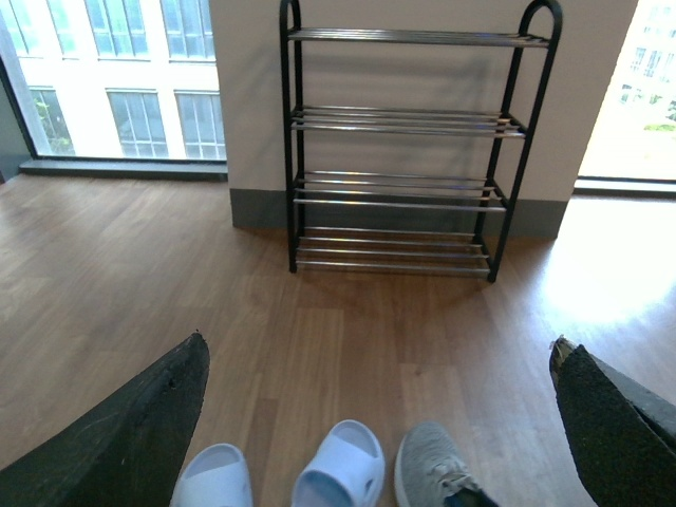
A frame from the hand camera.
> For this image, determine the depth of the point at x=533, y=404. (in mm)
701 mm
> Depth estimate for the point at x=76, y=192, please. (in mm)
1356 mm
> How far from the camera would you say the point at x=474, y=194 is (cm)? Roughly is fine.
117 cm
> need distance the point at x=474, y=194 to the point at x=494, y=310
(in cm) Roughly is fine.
40 cm
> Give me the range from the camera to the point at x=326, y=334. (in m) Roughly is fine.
0.83 m
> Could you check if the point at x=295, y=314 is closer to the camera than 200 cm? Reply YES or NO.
YES
